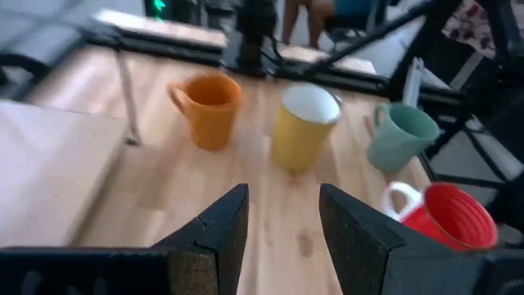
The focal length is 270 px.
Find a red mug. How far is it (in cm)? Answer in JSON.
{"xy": [440, 212], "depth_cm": 36.1}
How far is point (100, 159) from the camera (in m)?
0.340
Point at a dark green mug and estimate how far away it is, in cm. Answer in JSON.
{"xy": [406, 135], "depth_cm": 41.4}
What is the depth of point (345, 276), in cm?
8.2
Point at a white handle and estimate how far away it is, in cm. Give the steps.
Position in the image: (397, 187)
Edges: (384, 191), (412, 209)
Span in the image = sqrt((412 - 384)^2 + (209 - 191)^2) = 33 px
True span ≈ 4.1 cm
Distance from the camera = focal length * true span / span in the image = 270 * 4.1 / 33 = 33.5 cm
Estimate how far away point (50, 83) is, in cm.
48.5
